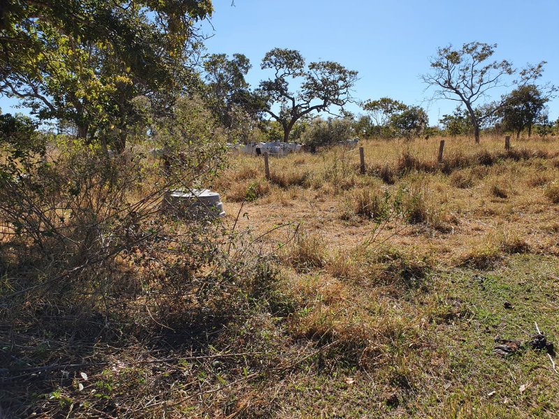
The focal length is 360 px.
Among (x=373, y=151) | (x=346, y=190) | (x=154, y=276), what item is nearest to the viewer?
(x=154, y=276)

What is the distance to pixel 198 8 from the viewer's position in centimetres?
399

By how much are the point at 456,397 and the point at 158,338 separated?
211cm

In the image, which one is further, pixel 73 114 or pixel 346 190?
pixel 346 190

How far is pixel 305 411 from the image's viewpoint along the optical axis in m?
2.20

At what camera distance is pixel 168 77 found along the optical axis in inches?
184

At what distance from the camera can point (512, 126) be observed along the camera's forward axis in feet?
74.7

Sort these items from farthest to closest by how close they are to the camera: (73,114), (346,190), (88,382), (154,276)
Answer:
1. (346,190)
2. (73,114)
3. (154,276)
4. (88,382)

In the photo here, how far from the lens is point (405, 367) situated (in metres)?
2.52

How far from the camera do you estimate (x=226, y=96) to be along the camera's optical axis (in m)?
29.6

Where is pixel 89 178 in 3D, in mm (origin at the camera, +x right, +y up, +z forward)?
(-1860, 304, 3531)

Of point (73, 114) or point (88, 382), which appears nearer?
point (88, 382)

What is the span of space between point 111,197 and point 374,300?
280 cm

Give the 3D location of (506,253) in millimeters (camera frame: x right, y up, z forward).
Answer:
(2863, -559, 4551)

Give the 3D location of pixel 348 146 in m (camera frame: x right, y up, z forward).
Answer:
(2.88, 2.62, 15.12)

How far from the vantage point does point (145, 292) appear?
307cm

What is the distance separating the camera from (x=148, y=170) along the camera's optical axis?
3744 millimetres

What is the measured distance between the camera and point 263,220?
691cm

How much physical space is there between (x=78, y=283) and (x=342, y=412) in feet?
7.39

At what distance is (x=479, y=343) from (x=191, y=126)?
3.45 meters

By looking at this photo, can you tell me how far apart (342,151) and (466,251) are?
30.9 feet

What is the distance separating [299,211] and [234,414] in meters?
5.58

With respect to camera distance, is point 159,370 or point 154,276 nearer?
point 159,370
